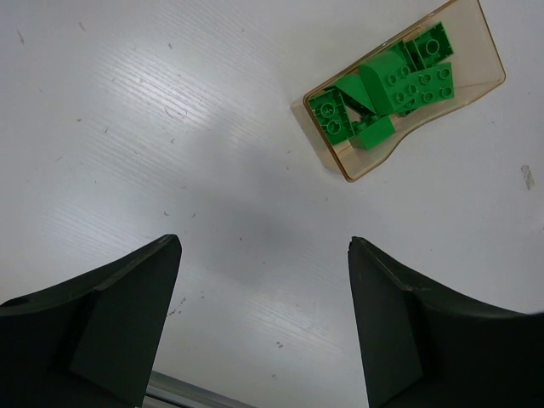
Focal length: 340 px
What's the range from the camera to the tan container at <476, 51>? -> around 31.1 centimetres
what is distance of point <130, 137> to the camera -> around 29.7 centimetres
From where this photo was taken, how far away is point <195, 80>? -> around 29.5 centimetres
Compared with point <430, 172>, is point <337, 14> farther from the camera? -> no
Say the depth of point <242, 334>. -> around 35.9 centimetres
